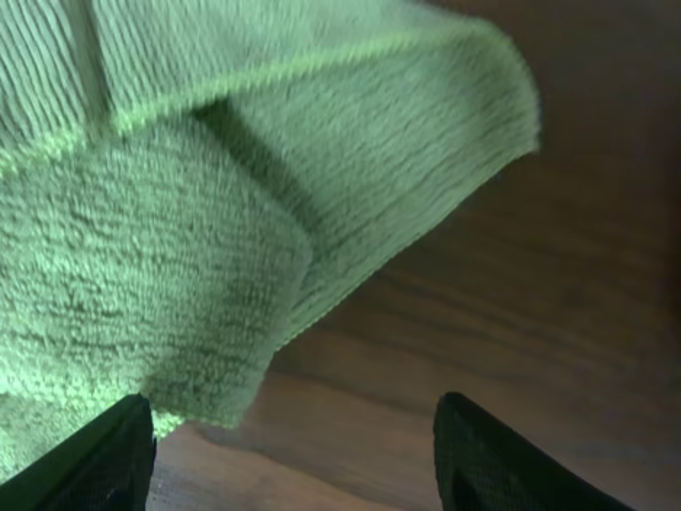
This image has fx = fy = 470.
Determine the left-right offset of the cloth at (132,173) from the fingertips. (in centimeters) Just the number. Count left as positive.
3.3
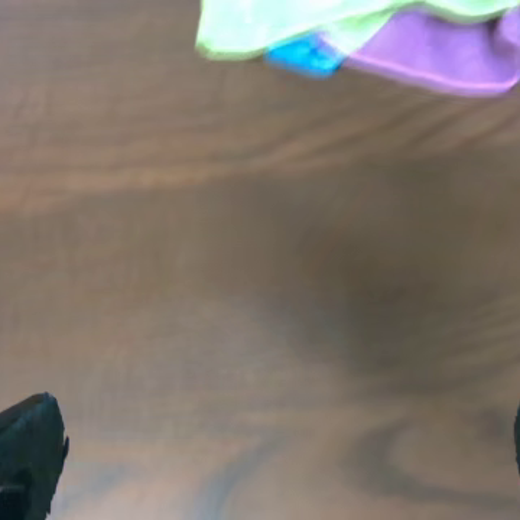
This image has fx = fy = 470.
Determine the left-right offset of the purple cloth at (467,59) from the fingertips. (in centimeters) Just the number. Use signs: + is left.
-14.2
